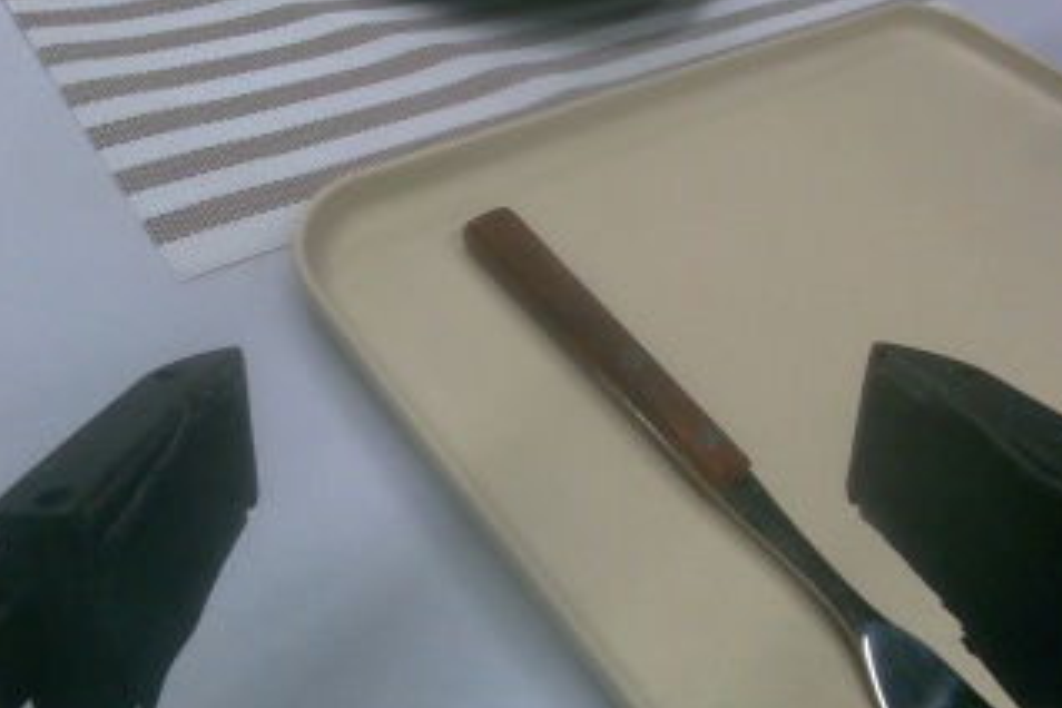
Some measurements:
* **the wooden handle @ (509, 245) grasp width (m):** 0.014
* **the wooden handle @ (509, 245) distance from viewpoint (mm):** 204
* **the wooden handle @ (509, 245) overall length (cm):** 9.8
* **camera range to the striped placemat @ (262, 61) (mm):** 259
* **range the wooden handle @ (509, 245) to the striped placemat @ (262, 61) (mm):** 126
